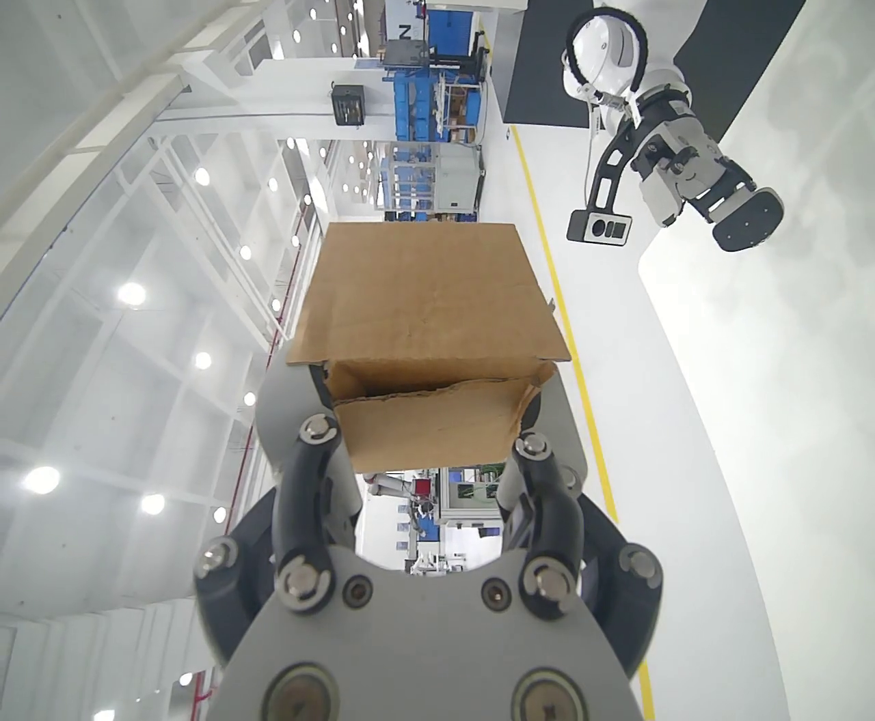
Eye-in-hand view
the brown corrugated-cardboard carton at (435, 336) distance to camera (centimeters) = 10
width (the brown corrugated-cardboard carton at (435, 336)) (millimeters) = 84
